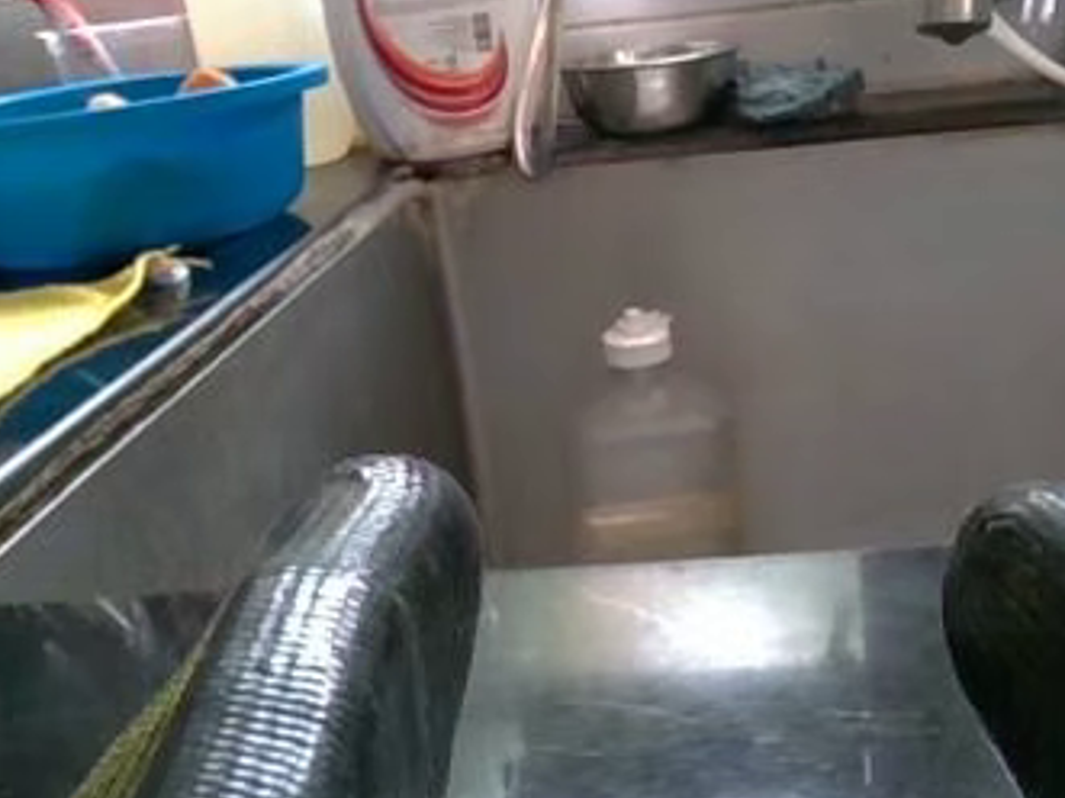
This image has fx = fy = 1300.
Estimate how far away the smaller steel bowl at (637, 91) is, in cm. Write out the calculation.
Physical size ≈ 7.5 cm
Edge pixels: (569, 99), (732, 82)
Apparent size = sqrt((732 - 569)^2 + (99 - 82)^2) = 164 px
Depth = focal length * physical size / apparent size = 1300 * 7.5 / 164 = 59.5 cm
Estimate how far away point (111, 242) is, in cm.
44.6
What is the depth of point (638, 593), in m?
0.192
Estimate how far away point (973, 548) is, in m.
0.103
